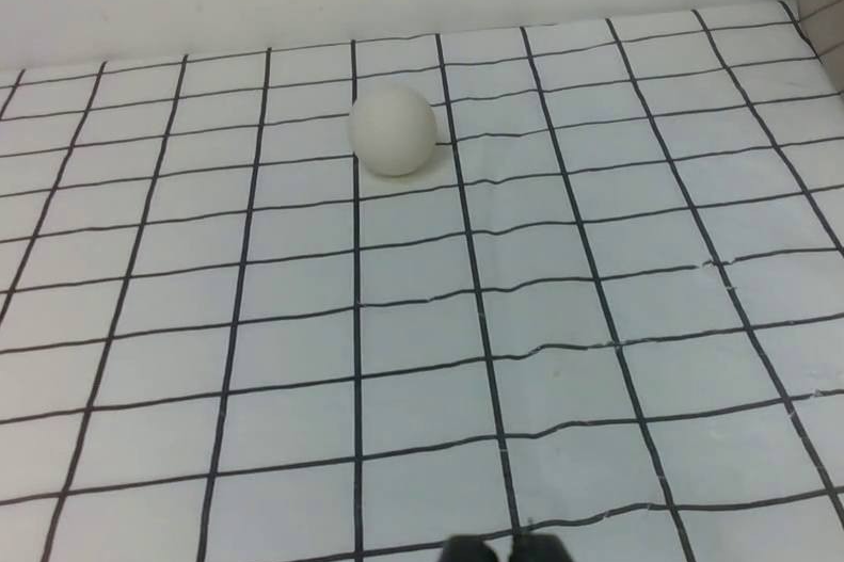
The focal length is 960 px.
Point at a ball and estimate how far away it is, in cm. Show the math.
Position in the image: (394, 131)
Opposite edges: (378, 88), (407, 173)
Apparent size = sqrt((407 - 378)**2 + (173 - 88)**2) = 90 px
Physical size ~ 3.9 cm
Depth = focal length * physical size / apparent size = 960 * 3.9 / 90 = 41.6 cm
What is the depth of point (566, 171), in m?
0.43
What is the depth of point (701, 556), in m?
0.28
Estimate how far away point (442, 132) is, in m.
0.46
